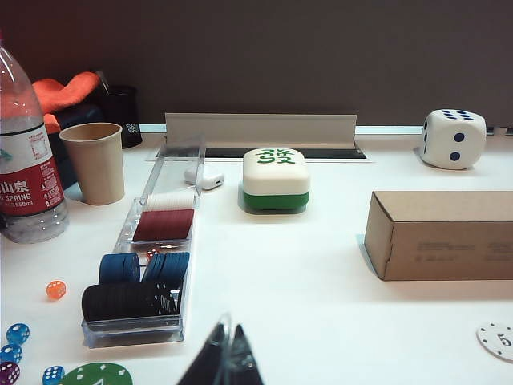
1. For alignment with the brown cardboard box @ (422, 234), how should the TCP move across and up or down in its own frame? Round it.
right by 15 cm; down by 12 cm
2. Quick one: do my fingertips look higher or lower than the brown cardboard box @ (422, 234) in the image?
lower
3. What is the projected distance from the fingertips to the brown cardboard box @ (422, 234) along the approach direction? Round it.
about 21 cm
